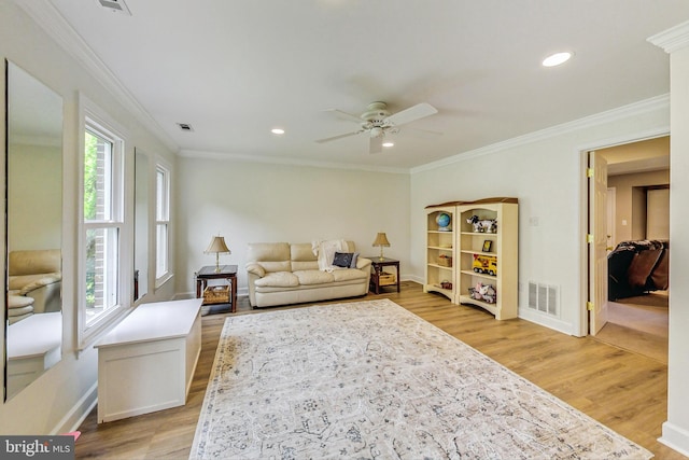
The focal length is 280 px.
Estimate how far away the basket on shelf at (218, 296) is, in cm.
407.4
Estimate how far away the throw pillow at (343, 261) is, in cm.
508.2
